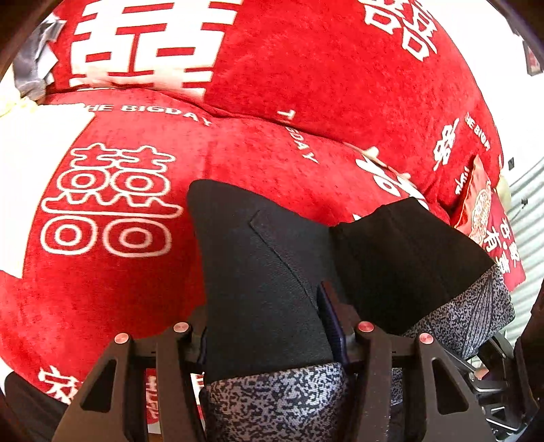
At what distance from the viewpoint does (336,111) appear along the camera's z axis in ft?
1.278

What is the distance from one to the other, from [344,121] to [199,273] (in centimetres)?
42.7

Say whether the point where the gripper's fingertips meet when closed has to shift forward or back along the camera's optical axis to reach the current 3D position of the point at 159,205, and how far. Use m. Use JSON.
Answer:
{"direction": "forward", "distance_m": 0.093}

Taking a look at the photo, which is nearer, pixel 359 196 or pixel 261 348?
pixel 261 348

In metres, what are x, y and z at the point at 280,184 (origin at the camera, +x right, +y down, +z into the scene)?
(0.009, -0.071, 0.313)

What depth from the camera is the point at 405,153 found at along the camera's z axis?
490mm

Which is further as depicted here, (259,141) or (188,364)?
(259,141)

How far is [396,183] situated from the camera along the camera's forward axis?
0.563 metres

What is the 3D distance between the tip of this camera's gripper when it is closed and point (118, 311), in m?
0.153

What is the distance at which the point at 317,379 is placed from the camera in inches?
2.38

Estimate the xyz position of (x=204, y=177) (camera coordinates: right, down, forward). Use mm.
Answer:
(-101, -78, 287)

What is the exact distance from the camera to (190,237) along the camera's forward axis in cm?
23.0

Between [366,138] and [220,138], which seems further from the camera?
[366,138]

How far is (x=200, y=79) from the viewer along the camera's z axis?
12.41 inches

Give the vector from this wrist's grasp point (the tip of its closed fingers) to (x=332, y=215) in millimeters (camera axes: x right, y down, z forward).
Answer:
(91, -60, 190)

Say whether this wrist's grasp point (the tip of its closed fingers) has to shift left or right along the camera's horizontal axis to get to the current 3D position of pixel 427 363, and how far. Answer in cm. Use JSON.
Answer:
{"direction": "right", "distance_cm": 5.9}

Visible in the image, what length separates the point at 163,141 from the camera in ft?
0.885

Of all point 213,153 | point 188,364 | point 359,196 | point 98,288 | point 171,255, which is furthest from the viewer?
point 359,196

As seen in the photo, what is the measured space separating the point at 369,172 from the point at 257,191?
351 millimetres

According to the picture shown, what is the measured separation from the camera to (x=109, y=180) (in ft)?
0.633

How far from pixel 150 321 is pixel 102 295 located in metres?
0.055

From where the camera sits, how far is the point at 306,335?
0.084 metres

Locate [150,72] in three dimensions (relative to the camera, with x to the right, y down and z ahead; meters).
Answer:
(-0.241, -0.309, 0.266)

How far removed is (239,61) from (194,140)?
0.594 feet

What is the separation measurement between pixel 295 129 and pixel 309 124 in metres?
0.036

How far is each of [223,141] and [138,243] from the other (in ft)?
0.796

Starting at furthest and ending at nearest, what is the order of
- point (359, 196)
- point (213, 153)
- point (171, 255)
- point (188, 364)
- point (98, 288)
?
point (359, 196), point (213, 153), point (171, 255), point (98, 288), point (188, 364)
